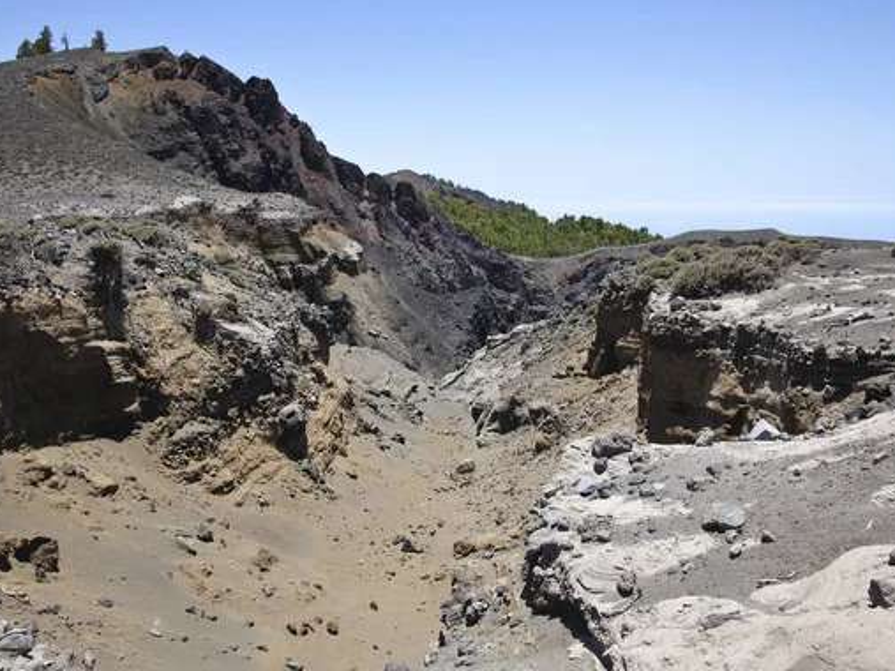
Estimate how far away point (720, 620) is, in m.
6.535
